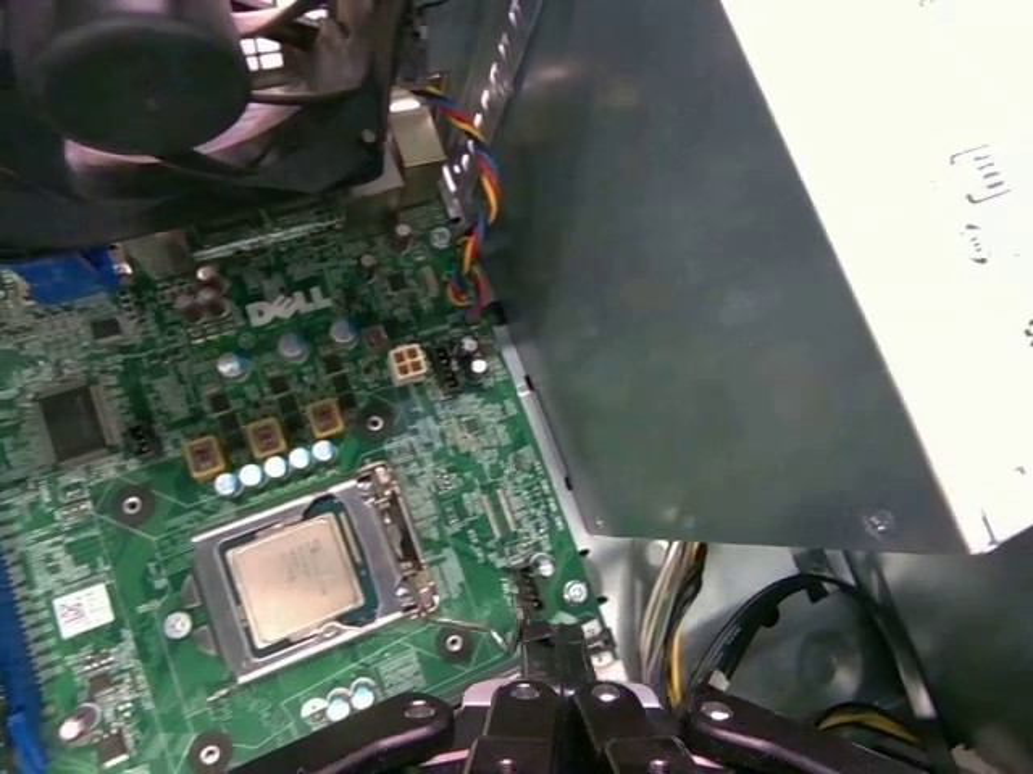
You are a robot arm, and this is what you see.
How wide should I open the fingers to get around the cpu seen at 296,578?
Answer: Somewhere near 33 millimetres.
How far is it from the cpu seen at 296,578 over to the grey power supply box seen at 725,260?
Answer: 150 millimetres or so.
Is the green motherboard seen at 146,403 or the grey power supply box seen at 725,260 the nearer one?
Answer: Should be the grey power supply box.
